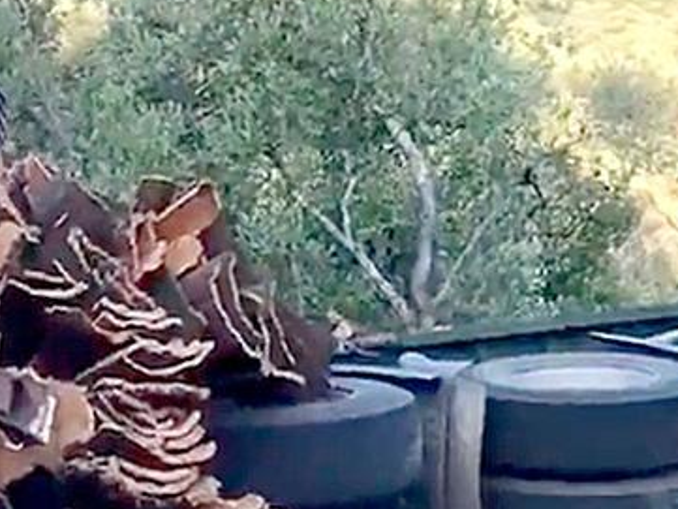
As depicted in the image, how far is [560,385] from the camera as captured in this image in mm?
5736

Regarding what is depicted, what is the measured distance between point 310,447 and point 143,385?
1.73 feet

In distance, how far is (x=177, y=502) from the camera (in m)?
4.97

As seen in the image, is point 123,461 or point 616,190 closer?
point 123,461

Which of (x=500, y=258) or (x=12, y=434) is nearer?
(x=12, y=434)

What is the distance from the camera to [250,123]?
465 inches

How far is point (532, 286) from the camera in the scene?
11.6m

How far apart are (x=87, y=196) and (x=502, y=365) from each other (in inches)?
55.3

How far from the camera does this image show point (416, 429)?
18.1 feet

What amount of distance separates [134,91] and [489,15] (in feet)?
6.33

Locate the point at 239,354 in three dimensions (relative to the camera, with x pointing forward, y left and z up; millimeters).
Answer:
(5190, 218, -219)

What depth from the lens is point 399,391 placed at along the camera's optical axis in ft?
18.4

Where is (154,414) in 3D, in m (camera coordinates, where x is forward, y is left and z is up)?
(4.96, 0.39, -0.34)

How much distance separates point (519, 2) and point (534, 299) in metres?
2.37

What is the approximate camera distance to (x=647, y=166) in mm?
22943

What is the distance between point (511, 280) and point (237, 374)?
6331 mm

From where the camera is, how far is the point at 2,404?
14.5ft

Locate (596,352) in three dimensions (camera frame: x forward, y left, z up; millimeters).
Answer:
(6284, -688, -261)

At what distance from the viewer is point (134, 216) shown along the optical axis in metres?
5.20

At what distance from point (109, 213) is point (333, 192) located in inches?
253

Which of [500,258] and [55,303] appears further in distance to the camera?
[500,258]
